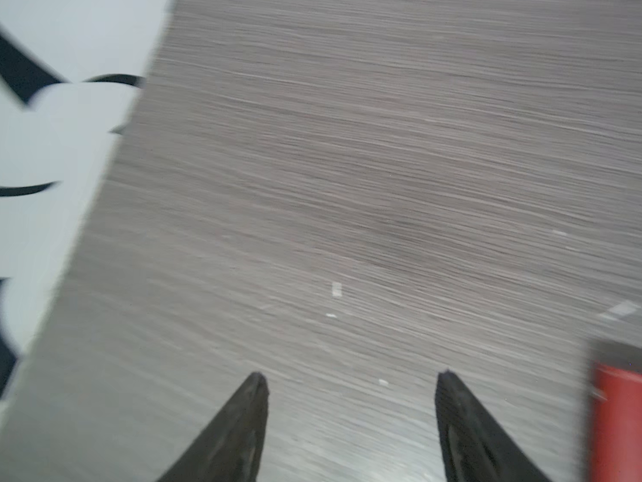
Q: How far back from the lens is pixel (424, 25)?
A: It's 9.6 in away.
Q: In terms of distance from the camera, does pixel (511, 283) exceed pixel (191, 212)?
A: No.
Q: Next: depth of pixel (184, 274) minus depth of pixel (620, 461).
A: Roughly 3.9 in farther from the camera.
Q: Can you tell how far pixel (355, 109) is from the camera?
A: Depth: 9.5 in.
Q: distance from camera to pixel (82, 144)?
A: It's roughly 12.3 in from the lens.
